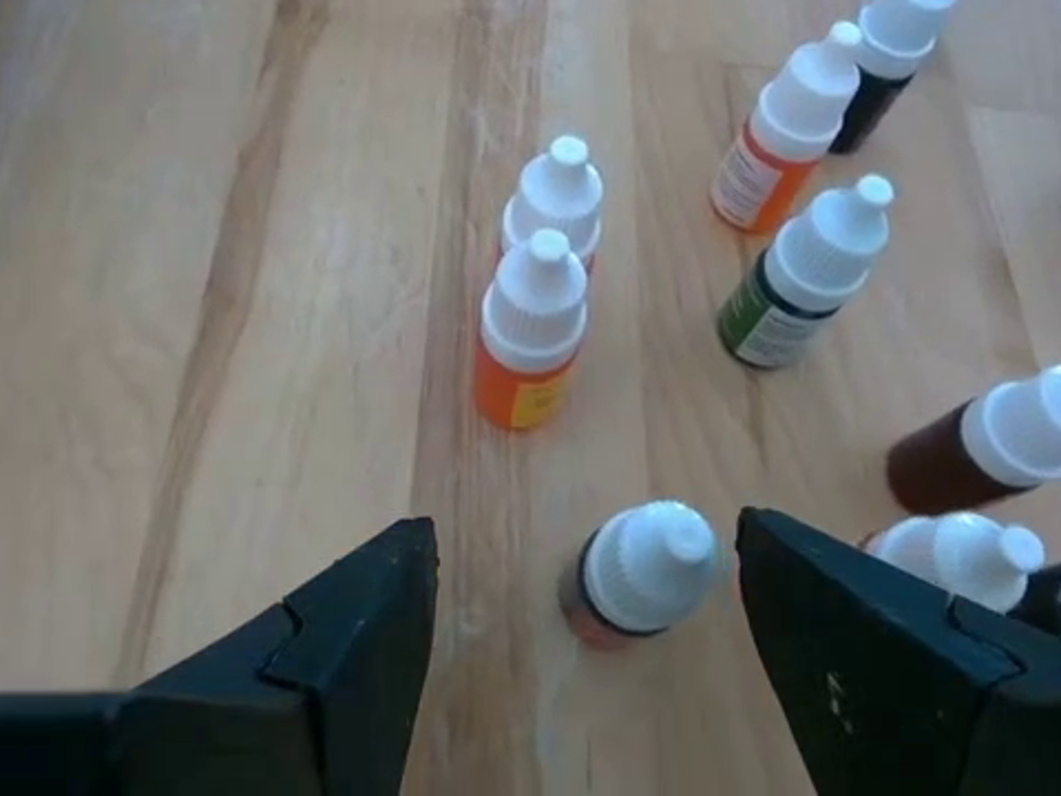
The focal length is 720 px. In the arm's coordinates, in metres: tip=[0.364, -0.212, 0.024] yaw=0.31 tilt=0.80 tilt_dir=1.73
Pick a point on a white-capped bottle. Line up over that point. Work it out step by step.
White-capped bottle: at (637, 569)
Where the gripper would land: (582, 531)
Gap right in the picture ≈ 0.005 m
Gap up in the picture ≈ -0.008 m
Picture right, in the arm's axes = (cos(yaw), sin(yaw)) = (cos(0.31), sin(0.31)) = (0.952, 0.305)
Picture up, in the arm's axes = (-sin(yaw), cos(yaw)) = (-0.305, 0.952)
Move = gap right × picture right + gap up × picture up = 0.005 × (0.952, 0.305) + (-0.008) × (-0.305, 0.952) = (0.007, -0.006) m
Goal = tip + move = (0.364, -0.212) + (0.007, -0.006) = (0.371, -0.218) m
Distance to move = √(0.007² + (-0.006)²) = 0.009 m
Lined up before the move (within 0.02 m)? 0.009 < 0.02, so yes
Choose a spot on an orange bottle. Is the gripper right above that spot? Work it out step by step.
Orange bottle: at (529, 332)
Where the gripper would land: (582, 531)
Gap right in the picture ≈ -0.009 m
Gap up in the picture ≈ 0.030 m
Picture right, in the arm's axes = (cos(yaw), sin(yaw)) = (cos(0.31), sin(0.31)) = (0.952, 0.305)
Picture up, in the arm's axes = (-sin(yaw), cos(yaw)) = (-0.305, 0.952)
Move = gap right × picture right + gap up × picture up = -0.009 × (0.952, 0.305) + 0.030 × (-0.305, 0.952) = (-0.018, 0.026) m
Goal = tip + move = (0.364, -0.212) + (-0.018, 0.026) = (0.346, -0.186) m
Distance to move = √((-0.018)² + 0.026²) = 0.032 m
Lined up (within 0.02 m)? 0.032 ≥ 0.02, so no
